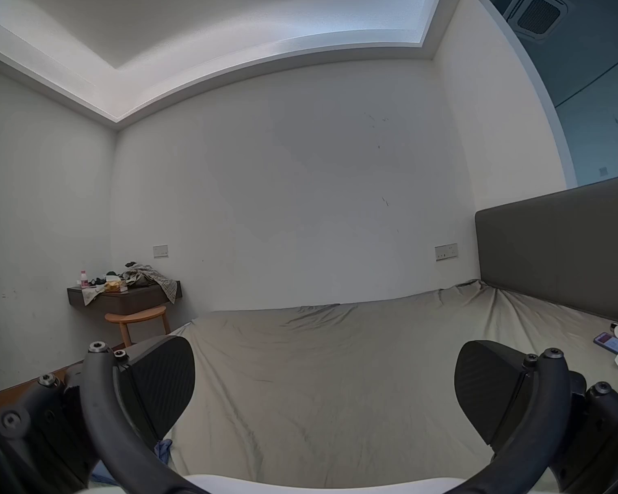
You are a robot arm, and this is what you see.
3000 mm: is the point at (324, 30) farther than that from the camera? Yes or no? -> no
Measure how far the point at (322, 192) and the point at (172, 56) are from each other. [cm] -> about 196.0 cm
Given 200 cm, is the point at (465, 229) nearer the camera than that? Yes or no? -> yes
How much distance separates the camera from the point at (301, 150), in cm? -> about 153.1 cm
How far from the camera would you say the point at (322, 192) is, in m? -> about 1.518 m
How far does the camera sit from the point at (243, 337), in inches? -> about 43.7 in
